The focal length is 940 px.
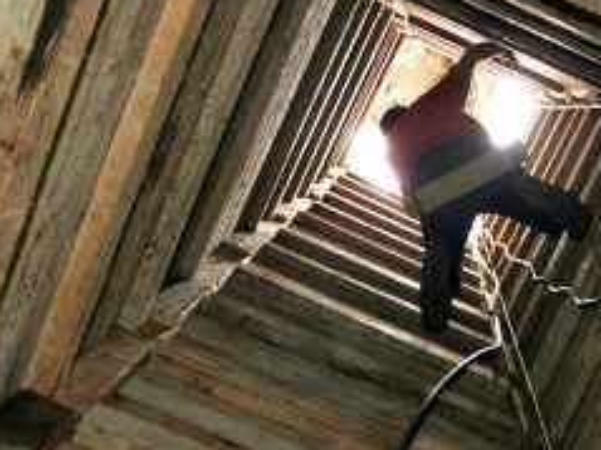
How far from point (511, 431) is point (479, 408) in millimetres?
302

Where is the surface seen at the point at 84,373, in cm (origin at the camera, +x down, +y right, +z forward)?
(63, -92, 428)

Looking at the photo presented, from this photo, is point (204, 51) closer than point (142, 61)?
No

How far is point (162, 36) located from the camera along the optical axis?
11.6ft

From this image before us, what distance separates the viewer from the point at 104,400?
430 centimetres

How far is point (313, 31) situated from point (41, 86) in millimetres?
4335

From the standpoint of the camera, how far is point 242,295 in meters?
6.36

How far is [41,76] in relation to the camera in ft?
8.74

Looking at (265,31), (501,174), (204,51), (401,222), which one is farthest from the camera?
(401,222)

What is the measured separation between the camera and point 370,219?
39.2 feet

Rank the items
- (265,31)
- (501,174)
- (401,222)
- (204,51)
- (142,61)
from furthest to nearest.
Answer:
1. (401,222)
2. (501,174)
3. (265,31)
4. (204,51)
5. (142,61)

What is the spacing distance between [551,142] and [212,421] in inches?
292

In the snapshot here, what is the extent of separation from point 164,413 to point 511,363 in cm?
329

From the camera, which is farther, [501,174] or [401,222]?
[401,222]

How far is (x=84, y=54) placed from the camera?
2.88 metres

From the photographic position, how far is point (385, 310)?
7.52 m

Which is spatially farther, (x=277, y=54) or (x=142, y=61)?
(x=277, y=54)

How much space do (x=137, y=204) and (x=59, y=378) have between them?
0.78 metres

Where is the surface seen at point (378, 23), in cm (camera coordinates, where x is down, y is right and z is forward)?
(-237, 92, 1087)

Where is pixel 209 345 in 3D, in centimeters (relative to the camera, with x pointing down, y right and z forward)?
(65, -48, 534)

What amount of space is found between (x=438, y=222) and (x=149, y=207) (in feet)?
11.7

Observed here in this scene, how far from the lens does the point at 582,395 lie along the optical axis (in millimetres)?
5344

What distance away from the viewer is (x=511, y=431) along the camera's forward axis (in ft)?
18.9
